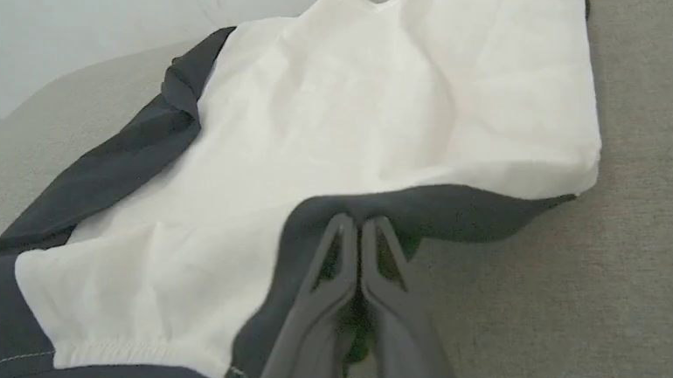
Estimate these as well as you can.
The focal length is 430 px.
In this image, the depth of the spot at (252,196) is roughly 11.0 inches.
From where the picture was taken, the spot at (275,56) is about 14.8 inches away.
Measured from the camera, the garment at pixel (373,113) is 11.6 inches away.
